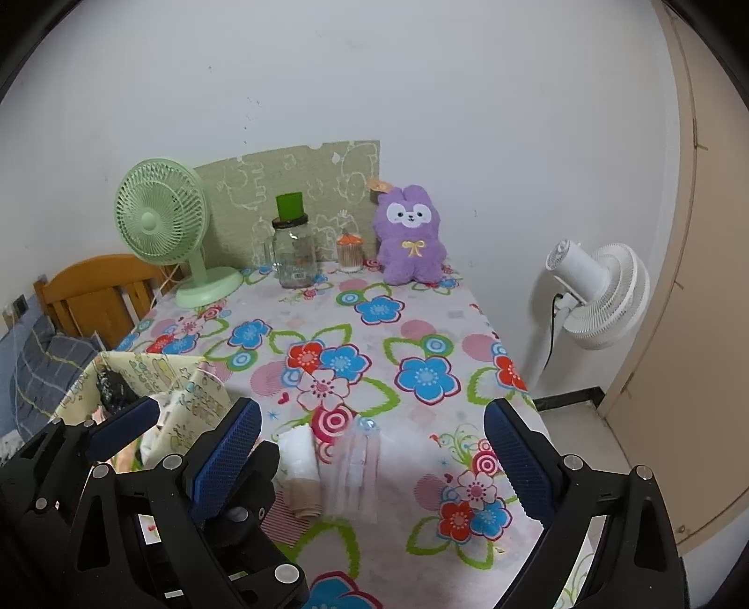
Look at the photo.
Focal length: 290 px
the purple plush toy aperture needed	0.12m
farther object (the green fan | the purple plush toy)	the purple plush toy
